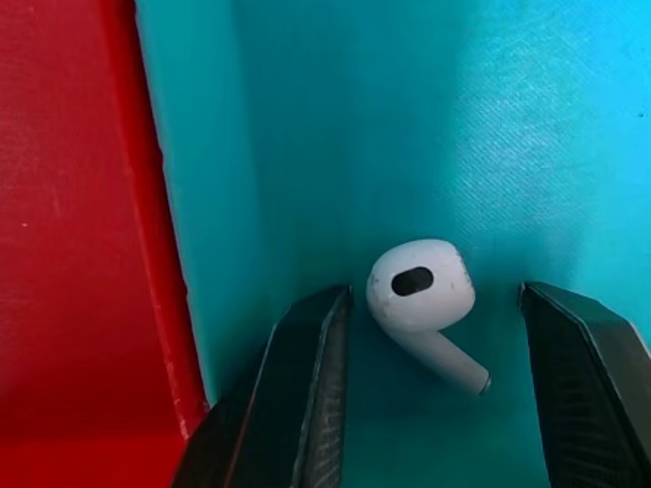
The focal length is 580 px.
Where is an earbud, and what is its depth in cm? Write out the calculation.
Position in the image: (420, 295)
Edges: (411, 241), (434, 372)
Apparent span = √((434 − 411)² + (372 − 241)²) = 133 px
Physical span ≈ 2.2 cm
Distance = focal length × physical span / apparent span = 580 × 2.2 / 133 = 9.6 cm
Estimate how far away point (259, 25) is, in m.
0.091
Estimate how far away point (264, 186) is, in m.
0.094
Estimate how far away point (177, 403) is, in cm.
7.5
